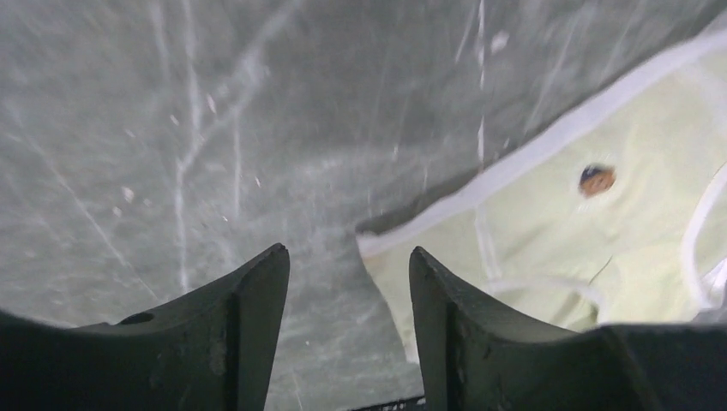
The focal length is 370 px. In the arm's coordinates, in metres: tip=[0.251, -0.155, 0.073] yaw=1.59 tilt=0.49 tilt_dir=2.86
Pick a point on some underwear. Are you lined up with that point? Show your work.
Underwear: pixel (594, 253)
Going straight down, the gripper lands at: (334, 192)
Gap right in the picture ≈ 0.176 m
Gap up in the picture ≈ -0.053 m
Picture right, in the arm's axes = (cos(yaw), sin(yaw)) = (cos(1.59), sin(1.59)) = (-0.019, 1.000)
Picture up, in the arm's axes = (-sin(yaw), cos(yaw)) = (-1.000, -0.019)
Move = gap right * picture right + gap up * picture up = 0.176 * (-0.019, 1.000) + (-0.053) * (-1.000, -0.019) = (0.050, 0.177) m
New position = tip + move = (0.251, -0.155) + (0.050, 0.177) = (0.301, 0.022) m
Length of the move = sqrt(0.050^2 + 0.177^2) = 0.184 m
Lined up (within 0.02 m)? 0.184 >= 0.02, so no
